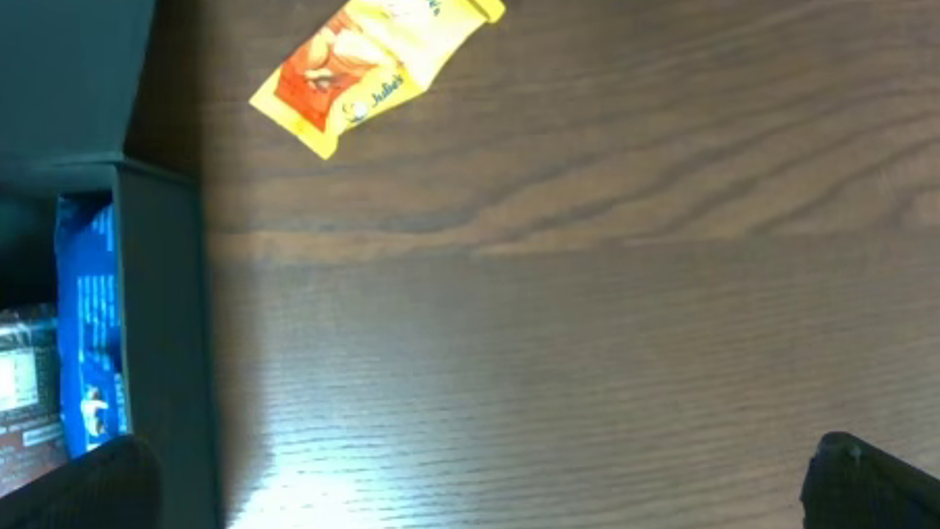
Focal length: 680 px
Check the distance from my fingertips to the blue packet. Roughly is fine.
roughly 26 centimetres
